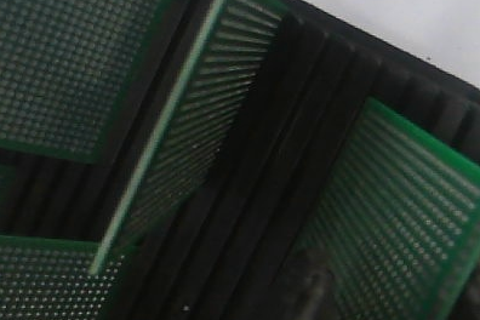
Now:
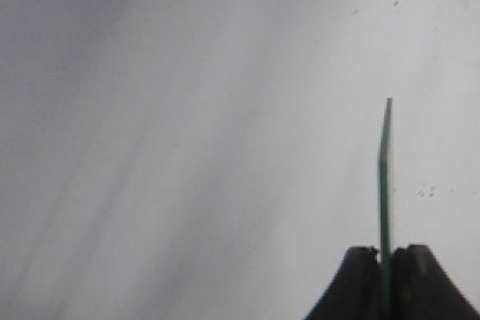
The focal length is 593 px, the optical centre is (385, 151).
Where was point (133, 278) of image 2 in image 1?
out of view
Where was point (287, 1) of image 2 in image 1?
out of view
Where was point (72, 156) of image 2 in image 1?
out of view
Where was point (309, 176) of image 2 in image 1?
out of view
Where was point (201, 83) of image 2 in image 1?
out of view
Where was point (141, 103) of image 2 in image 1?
out of view
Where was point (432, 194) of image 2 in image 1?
out of view
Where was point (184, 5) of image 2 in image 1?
out of view
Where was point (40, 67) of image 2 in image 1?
out of view
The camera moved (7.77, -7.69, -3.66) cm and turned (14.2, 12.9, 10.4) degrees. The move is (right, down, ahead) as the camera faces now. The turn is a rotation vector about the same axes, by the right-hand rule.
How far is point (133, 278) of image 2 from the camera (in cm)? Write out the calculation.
In image 1: out of view, so can't triangulate
Estimated depth: about 25.3 cm
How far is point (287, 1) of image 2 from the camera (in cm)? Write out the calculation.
In image 1: out of view, so can't triangulate
Estimated depth: about 29.4 cm
